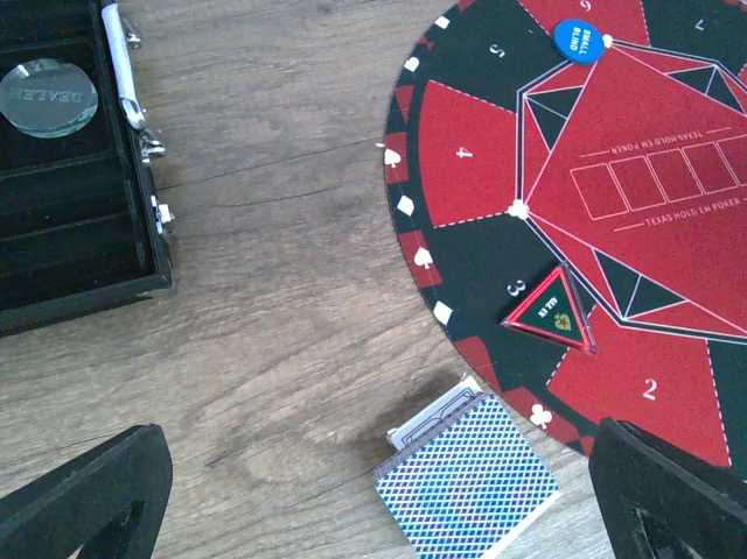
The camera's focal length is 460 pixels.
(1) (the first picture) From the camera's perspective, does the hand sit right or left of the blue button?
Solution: Left
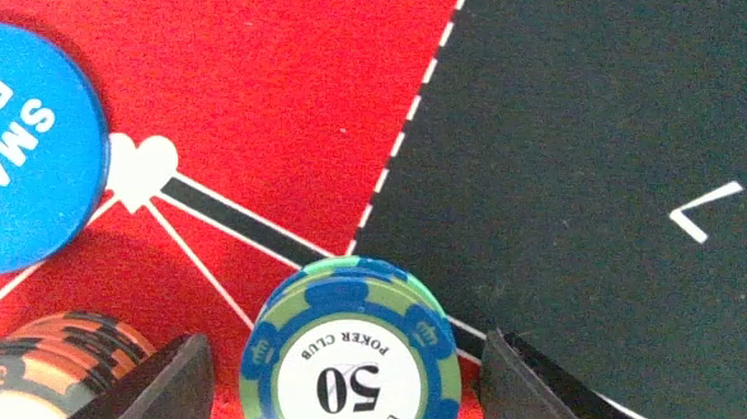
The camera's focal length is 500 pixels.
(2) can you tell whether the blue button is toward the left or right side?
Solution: Left
